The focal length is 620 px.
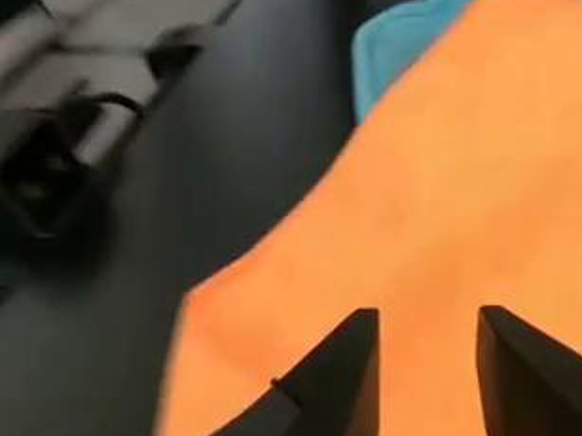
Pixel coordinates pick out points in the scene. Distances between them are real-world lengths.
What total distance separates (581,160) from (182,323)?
0.17 meters

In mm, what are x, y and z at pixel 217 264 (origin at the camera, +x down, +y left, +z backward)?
(19, 29, -259)

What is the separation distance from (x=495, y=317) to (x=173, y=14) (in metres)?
2.60

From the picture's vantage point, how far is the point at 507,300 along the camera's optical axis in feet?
0.70

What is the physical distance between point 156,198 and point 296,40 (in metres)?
0.14

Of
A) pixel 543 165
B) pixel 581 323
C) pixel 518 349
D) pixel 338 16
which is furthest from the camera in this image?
pixel 338 16

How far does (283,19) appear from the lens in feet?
1.31

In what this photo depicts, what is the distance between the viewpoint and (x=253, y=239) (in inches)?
10.41

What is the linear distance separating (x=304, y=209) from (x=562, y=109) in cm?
11.9

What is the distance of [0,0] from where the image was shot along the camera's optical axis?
8.533 feet

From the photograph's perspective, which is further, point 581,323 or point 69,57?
point 69,57

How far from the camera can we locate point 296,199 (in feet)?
0.91

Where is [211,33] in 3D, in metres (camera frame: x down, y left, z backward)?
(-0.118, 0.050, -0.405)

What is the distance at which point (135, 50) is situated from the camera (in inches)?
92.23

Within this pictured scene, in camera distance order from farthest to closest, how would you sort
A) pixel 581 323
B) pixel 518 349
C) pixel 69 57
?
pixel 69 57 → pixel 581 323 → pixel 518 349

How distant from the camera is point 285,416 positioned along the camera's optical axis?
0.220ft

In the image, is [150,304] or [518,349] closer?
[518,349]

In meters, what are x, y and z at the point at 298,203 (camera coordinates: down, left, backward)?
(-0.006, -0.004, -0.274)

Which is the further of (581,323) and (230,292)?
(230,292)

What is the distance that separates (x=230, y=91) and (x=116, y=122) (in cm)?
6.3

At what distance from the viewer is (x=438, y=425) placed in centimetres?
18.8

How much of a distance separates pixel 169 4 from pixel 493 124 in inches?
99.73

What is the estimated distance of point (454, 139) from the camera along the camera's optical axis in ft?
0.85
